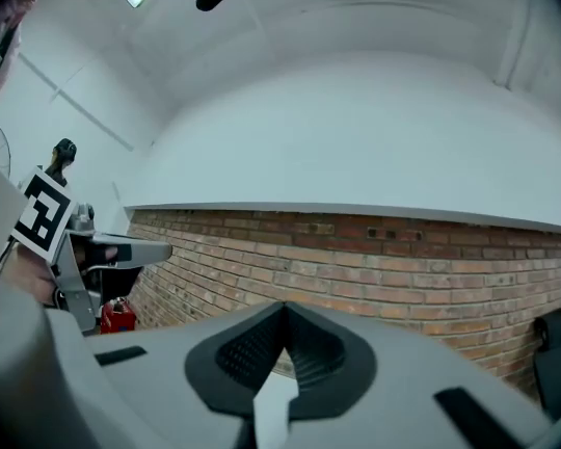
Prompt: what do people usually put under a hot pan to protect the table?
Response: A trivet

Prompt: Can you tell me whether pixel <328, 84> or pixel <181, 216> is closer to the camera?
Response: Pixel <328, 84>.

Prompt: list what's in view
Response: A brick wall, white upper wall and ceiling, a black and white square marker, a small red object, a pale surface and dark gripper parts.

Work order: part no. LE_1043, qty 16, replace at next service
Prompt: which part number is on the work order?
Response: The part number is LE_1043.

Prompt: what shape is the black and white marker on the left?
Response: It's a square, seen tilted.

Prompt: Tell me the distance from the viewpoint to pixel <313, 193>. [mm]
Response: 560 millimetres.

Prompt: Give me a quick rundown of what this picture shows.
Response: A wide-angle view over a pale surface with a dark gripper at the bottom, looking toward a brick wall with a white wall above it, and some equipment with a square marker off to the left.

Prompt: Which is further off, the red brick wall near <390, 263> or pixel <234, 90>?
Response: Pixel <234, 90>.

